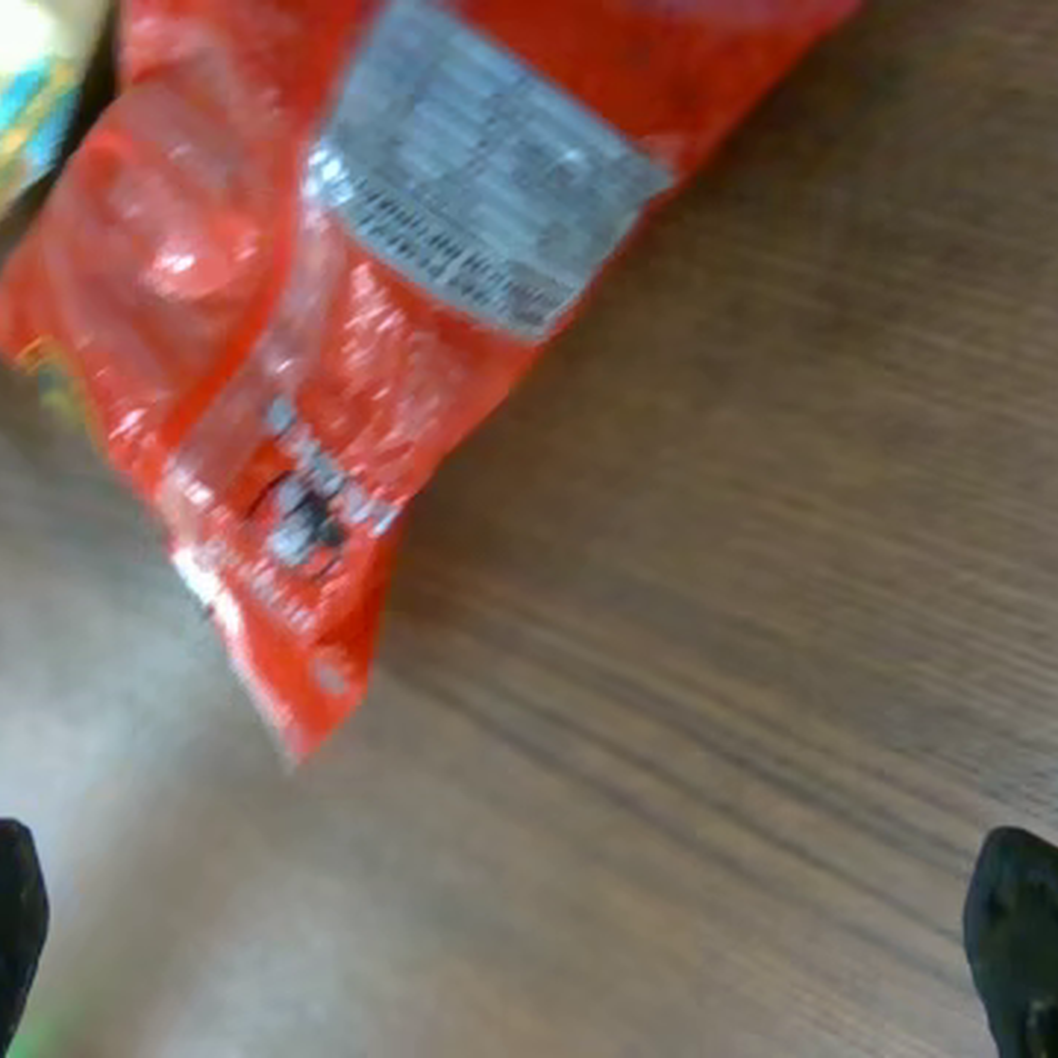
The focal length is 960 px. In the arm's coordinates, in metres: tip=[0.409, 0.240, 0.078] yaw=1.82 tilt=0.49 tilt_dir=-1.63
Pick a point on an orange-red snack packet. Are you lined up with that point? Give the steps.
Orange-red snack packet: pixel (368, 174)
Spot straight below the gripper: (722, 606)
Error right in the image ≈ -0.042 m
Error up in the image ≈ 0.070 m
Image right, in the arm's axes = (cos(yaw), sin(yaw)) = (cos(1.82), sin(1.82)) = (-0.247, 0.969)
Image up, in the arm's axes = (-sin(yaw), cos(yaw)) = (-0.969, -0.247)
Move = error right · image right + error up · image up = -0.042 · (-0.247, 0.969) + 0.070 · (-0.969, -0.247) = (-0.057, -0.058) m
Goal = tip + move = (0.409, 0.240) + (-0.057, -0.058) = (0.352, 0.182) m
Length of the move = √((-0.057)² + (-0.058)²) = 0.081 m
Lined up (within 0.02 m)? 0.081 ≥ 0.02, so no
